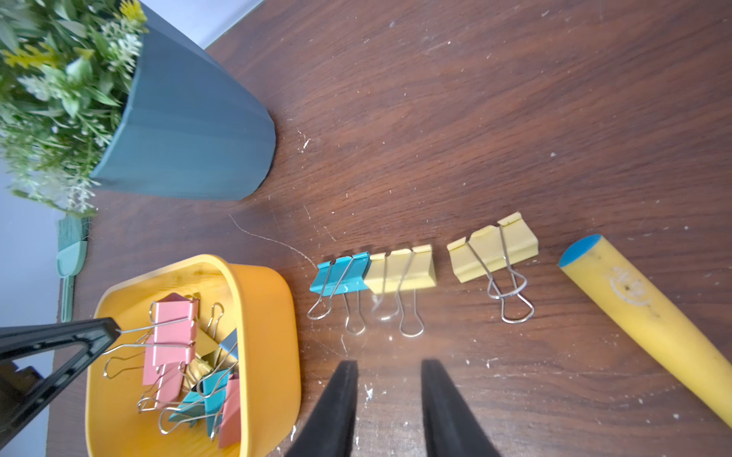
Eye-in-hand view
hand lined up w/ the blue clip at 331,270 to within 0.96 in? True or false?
False
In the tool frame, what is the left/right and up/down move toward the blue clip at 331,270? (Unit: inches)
Left by 1.6 in; down by 1.5 in
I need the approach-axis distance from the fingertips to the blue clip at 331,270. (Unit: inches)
Around 4.6 in
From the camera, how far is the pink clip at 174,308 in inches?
Around 9.9 in
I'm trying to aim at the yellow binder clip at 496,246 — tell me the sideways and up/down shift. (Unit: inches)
Right by 2.9 in; up by 0.3 in
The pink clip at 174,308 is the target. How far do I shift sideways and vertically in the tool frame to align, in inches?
Left by 8.0 in; down by 3.5 in
